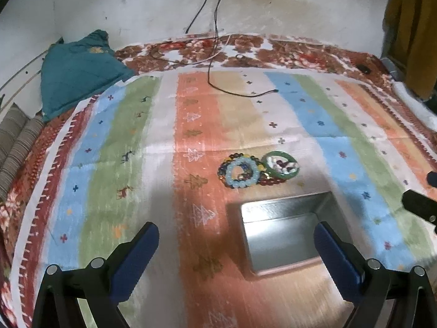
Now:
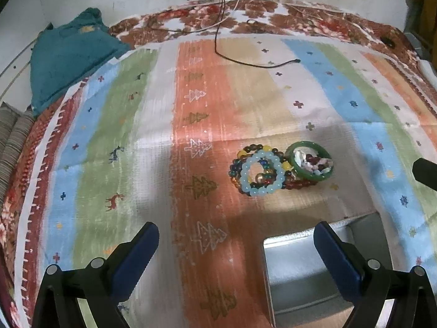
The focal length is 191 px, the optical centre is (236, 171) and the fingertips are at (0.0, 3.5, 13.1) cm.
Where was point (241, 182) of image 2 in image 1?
[226, 178]
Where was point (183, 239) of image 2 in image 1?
[181, 216]
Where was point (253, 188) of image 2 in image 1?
[235, 182]
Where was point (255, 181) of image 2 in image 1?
[237, 179]
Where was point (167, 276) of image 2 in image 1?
[166, 245]
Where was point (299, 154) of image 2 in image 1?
[270, 159]
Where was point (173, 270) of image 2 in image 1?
[172, 240]
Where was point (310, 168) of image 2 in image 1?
[280, 169]
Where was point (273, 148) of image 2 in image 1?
[251, 156]
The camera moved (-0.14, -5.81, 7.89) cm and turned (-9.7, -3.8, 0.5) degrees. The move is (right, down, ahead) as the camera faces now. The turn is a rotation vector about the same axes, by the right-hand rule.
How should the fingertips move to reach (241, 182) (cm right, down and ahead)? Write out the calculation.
Same point in image 1: (226, 178)
Lens distortion: small
Corrected for the turn = (226, 178) rotated by (9.7, 3.8, -0.5) degrees = (239, 146)
Shift in y = 146 - 182 = -36 px
Pixels from centre = 146 - 171 = -25 px
Depth = (focal length * move down - pixels from centre * move ahead) / shift = (191 * (-5.81) - (-25) * 7.89) / (-36) = (-1109.71 - (-197.25)) / (-36) = -912.46 / (-36) = 25.3 cm
Right of the camera = (x - centre x) * depth / focal length = (241 - 236) * 25.3 / 191 = 0.7 cm
Down from the camera = (y - centre y) * depth / focal length = (182 - 171) * 25.3 / 191 = 1.5 cm
Offset = (right, down, depth) - fingertips = (0.7, 1.5, 25.3) - (0.0, 3.5, 13.1) = (0.7, -2.0, 12.2) cm
Would the fingertips close on that exact spot? no
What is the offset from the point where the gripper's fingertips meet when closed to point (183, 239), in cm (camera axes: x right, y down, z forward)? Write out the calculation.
Same point in image 1: (181, 216)
Lens distortion: small
Corrected for the turn = (181, 216) rotated by (9.7, 3.8, -0.5) degrees = (196, 183)
Shift in y = 183 - 239 = -56 px
Pixels from centre = 183 - 171 = 12 px
Depth = (focal length * move down - pixels from centre * move ahead) / shift = (191 * (-5.81) - 12 * 7.89) / (-56) = (-1109.71 - 94.68) / (-56) = -1204.39 / (-56) = 21.5 cm
Right of the camera: about -6.4 cm
Down from the camera: about 8.3 cm
Offset = (right, down, depth) - fingertips = (-6.4, 8.3, 21.5) - (0.0, 3.5, 13.1) = (-6.4, 4.8, 8.4) cm
Would the fingertips close on that exact spot? no
